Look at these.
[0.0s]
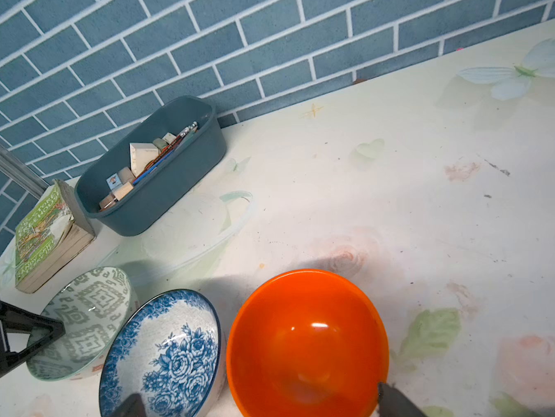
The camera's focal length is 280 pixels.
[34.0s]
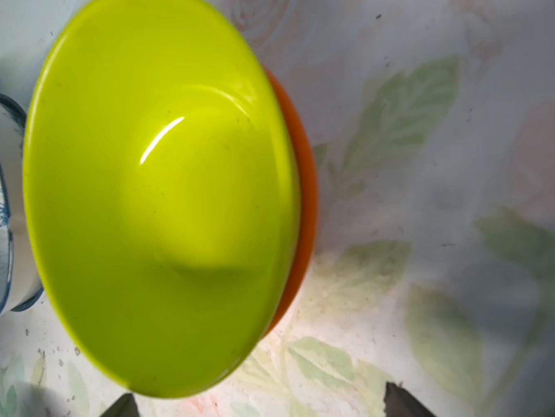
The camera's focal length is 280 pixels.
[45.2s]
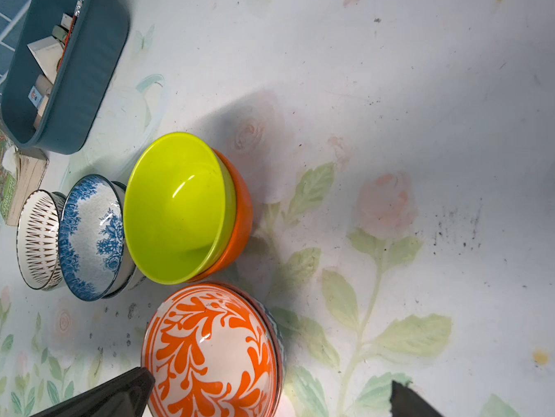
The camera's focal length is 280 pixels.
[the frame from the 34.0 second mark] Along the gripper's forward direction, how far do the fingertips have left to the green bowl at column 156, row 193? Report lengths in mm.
Looks like 65 mm.
